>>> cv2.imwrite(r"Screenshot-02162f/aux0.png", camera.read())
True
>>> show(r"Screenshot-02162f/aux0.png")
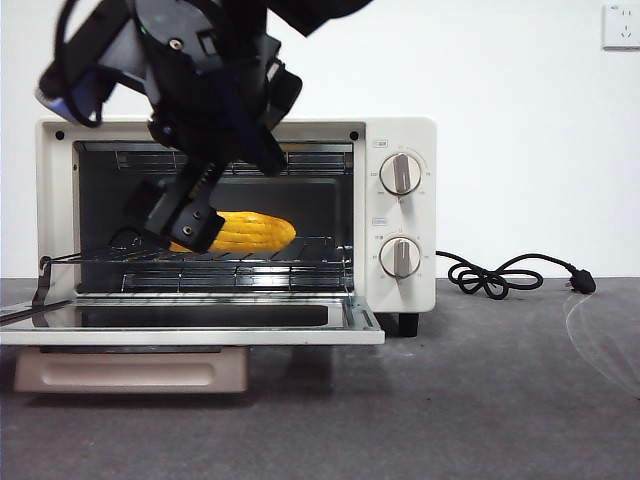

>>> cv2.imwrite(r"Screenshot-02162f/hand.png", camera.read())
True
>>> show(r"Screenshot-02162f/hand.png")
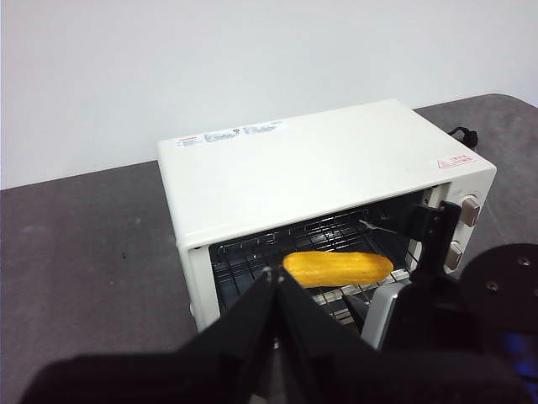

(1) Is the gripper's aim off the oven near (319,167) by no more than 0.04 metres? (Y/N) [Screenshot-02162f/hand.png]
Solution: N
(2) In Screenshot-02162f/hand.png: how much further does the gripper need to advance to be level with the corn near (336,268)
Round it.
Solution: 0.27 metres
